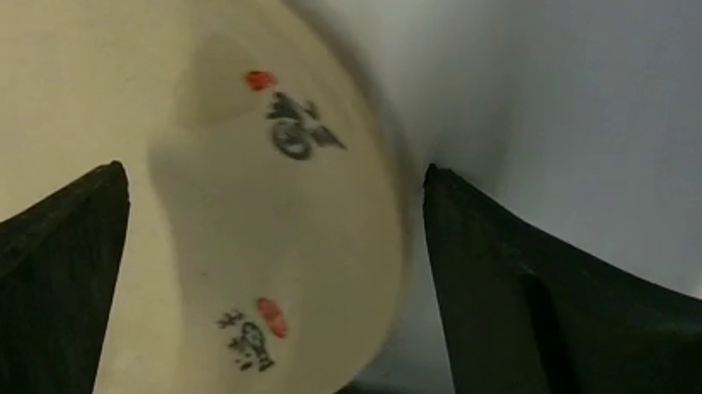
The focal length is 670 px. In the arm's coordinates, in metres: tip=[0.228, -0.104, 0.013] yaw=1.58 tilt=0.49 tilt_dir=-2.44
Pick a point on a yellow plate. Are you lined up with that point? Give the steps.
Yellow plate: pixel (29, 34)
Going straight down, the gripper lands at: (287, 164)
Gap right in the image ≈ -0.065 m
Gap up in the image ≈ 0.025 m
Image right, in the arm's axes = (cos(yaw), sin(yaw)) = (cos(1.58), sin(1.58)) = (-0.009, 1.000)
Image up, in the arm's axes = (-sin(yaw), cos(yaw)) = (-1.000, -0.009)
Move = gap right × image right + gap up × image up = -0.065 × (-0.009, 1.000) + 0.025 × (-1.000, -0.009) = (-0.024, -0.065) m
Target = tip + move = (0.228, -0.104) + (-0.024, -0.065) = (0.204, -0.169) m
Distance to move = √((-0.024)² + (-0.065)²) = 0.069 m
Lined up (within 0.02 m)? 0.069 ≥ 0.02, so no
